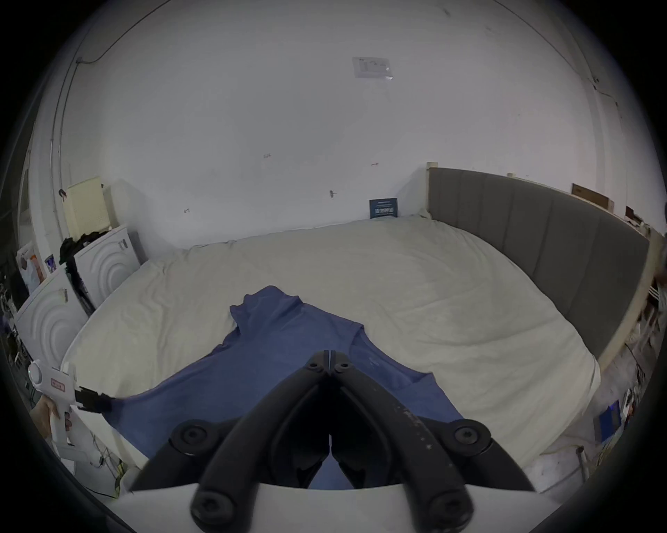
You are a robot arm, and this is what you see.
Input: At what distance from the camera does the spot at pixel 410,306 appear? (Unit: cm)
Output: I'd estimate 45.1 centimeters.
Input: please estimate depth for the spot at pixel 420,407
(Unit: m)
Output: Close to 0.238 meters.
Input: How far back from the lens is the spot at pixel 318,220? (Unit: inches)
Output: Estimated at 46.4 inches.
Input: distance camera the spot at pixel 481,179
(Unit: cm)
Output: The spot at pixel 481,179 sits about 57.4 centimeters away.
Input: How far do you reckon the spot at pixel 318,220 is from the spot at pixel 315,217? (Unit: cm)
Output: Around 2.8 centimeters.
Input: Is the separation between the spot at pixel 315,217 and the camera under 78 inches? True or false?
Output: True.
